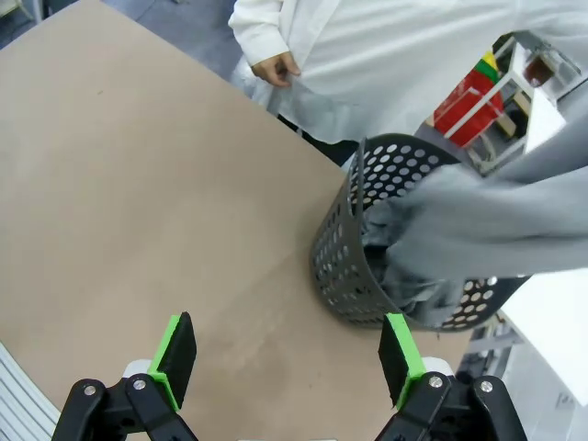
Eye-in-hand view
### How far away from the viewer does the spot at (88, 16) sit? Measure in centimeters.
around 56.1 centimeters

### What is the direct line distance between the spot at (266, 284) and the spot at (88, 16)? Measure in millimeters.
around 742 millimeters

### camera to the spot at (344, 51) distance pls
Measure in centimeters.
around 51.3 centimeters

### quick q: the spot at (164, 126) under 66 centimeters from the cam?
yes

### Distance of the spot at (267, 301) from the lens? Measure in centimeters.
around 46.4 centimeters

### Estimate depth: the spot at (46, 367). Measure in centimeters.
around 33.6 centimeters

